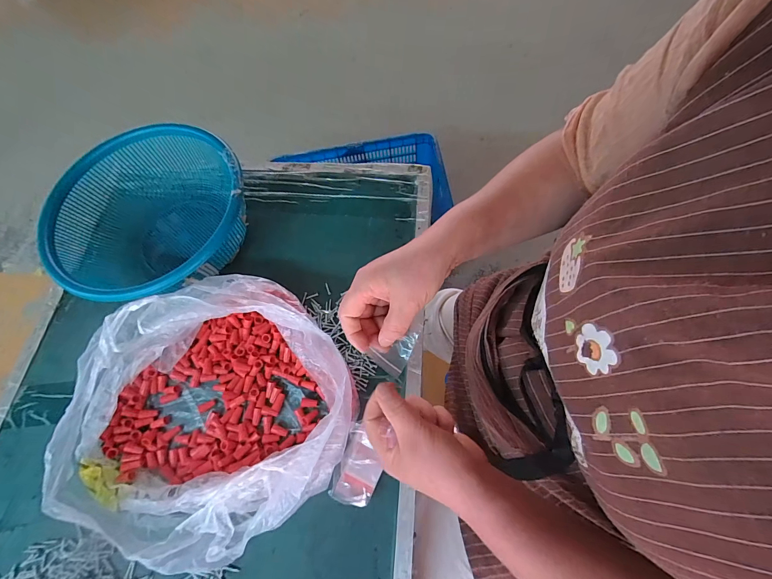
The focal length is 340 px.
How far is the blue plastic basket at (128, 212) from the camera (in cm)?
52.8
